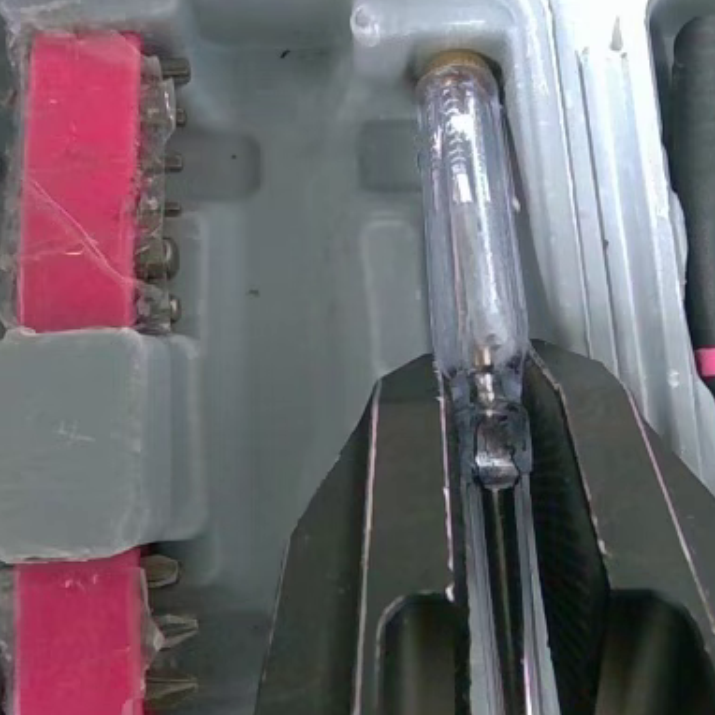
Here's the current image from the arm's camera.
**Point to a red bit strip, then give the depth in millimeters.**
(83, 163), 105 millimeters

